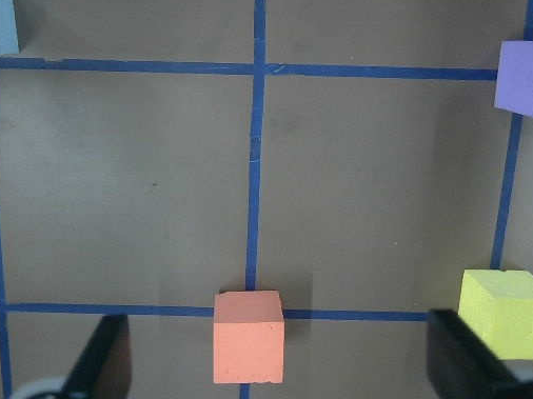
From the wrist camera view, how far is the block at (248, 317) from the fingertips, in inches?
10.9 inches.
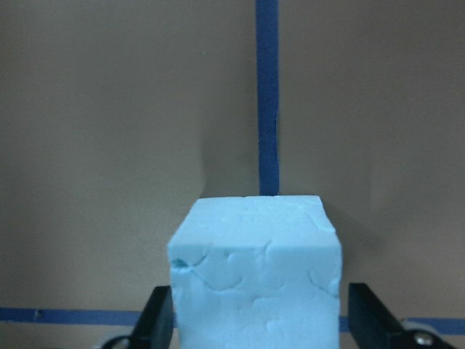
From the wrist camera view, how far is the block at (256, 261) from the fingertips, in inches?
2.2 inches.
